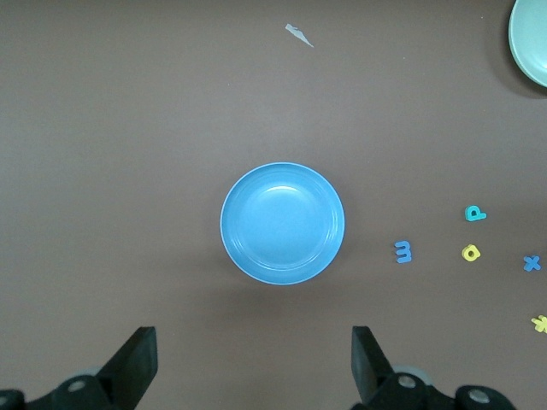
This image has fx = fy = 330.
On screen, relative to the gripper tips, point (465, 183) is higher.
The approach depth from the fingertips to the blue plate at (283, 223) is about 15.3 inches.
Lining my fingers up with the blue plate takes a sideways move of 0.8 inches to the right.
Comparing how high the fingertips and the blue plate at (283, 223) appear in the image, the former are lower.
